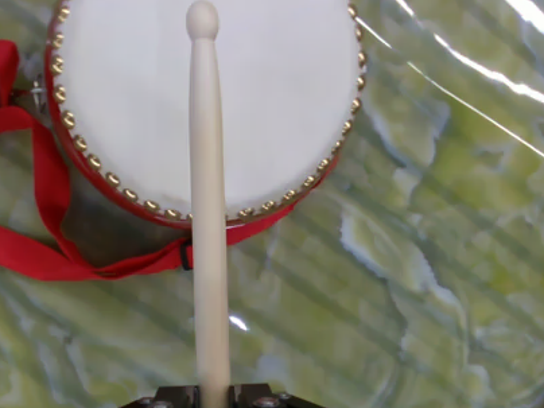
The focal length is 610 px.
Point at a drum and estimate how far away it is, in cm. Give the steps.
Location: (291, 57)
Endpoints: (49, 108), (360, 108)
Size in pixels = 360 - 49 = 311 px
Actual size ≈ 16.6 cm
Distance = focal length × actual size / size in pixels = 610 × 16.6 / 311 = 32.6 cm
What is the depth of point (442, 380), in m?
0.479
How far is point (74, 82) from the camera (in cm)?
30.6
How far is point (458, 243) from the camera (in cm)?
46.6
